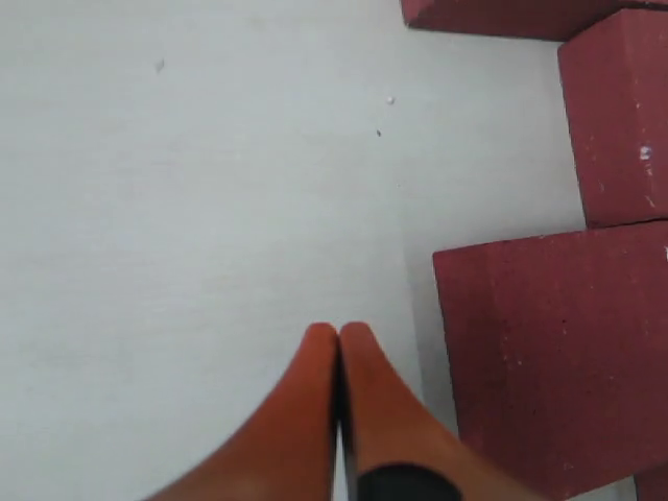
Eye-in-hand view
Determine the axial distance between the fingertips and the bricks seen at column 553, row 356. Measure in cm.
10.3 cm
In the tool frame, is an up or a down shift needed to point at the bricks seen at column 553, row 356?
down
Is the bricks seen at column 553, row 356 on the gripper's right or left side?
right
